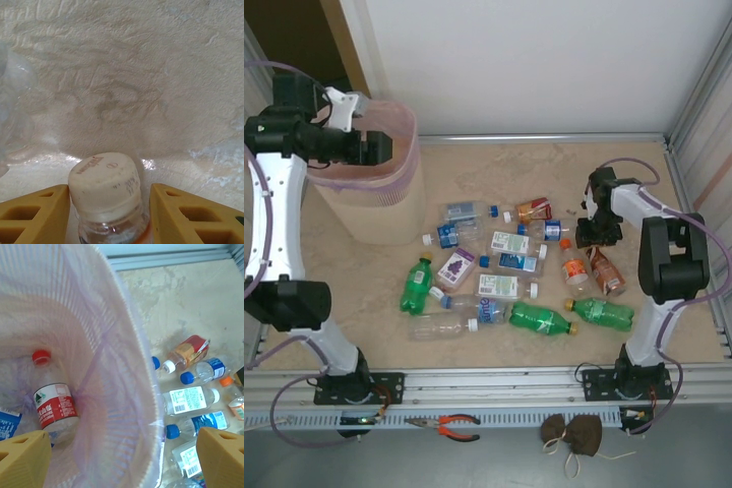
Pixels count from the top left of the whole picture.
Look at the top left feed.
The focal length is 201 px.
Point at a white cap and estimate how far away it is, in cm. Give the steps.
Position in the image: (104, 185)
Edges: (71, 197), (139, 177)
Size in the image = sqrt((139 - 71)**2 + (197 - 177)**2) = 71 px
True size ~ 3.1 cm
Distance = focal length * true size / size in the image = 201 * 3.1 / 71 = 8.8 cm
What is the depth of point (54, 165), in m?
0.112
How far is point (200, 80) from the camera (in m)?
0.089
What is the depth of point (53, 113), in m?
0.100
